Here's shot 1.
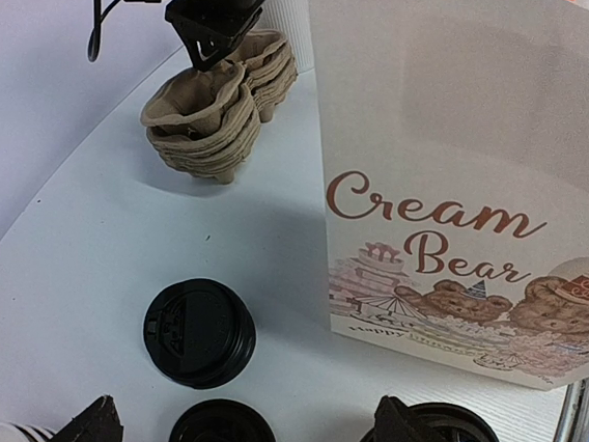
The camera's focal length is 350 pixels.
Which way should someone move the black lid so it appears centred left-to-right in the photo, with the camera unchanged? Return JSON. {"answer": "right"}
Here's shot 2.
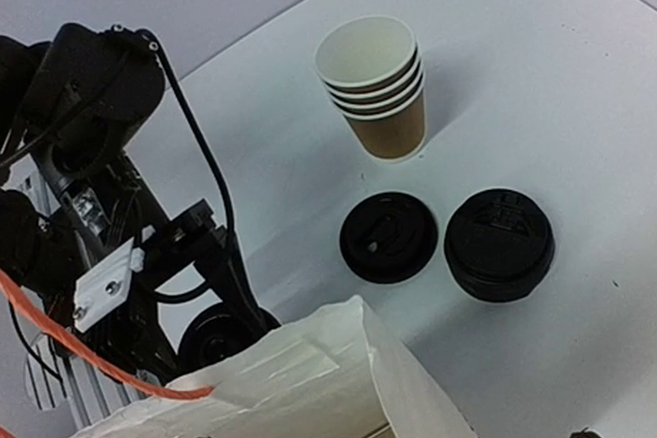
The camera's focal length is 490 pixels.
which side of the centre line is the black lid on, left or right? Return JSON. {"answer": "right"}
